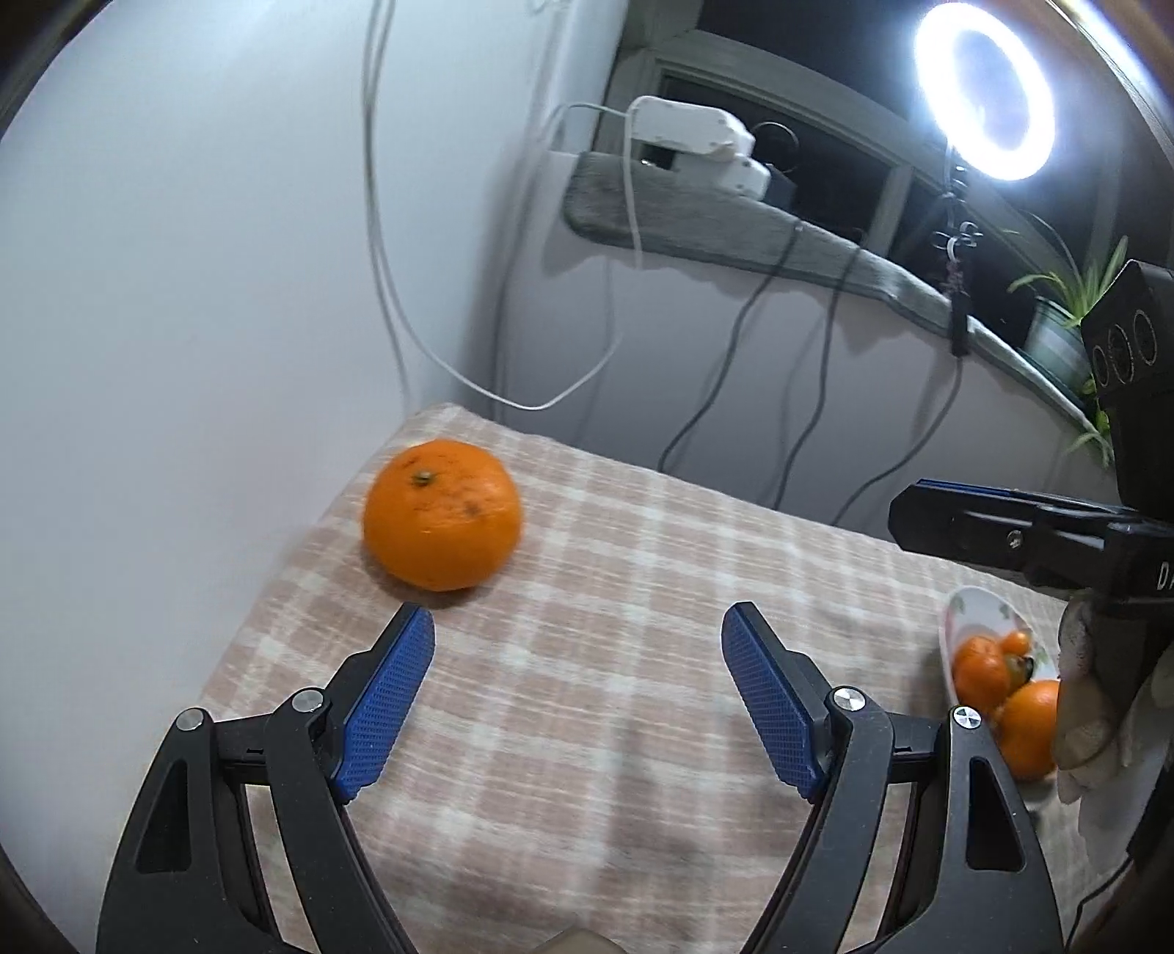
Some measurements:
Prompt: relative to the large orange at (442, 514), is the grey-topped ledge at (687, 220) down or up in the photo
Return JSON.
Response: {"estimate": "up"}

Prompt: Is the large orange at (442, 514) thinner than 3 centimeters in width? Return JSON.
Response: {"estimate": false}

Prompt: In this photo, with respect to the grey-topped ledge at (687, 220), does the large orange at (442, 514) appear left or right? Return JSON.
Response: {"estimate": "left"}

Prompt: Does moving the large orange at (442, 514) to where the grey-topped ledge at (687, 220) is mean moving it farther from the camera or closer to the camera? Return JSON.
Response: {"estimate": "farther"}

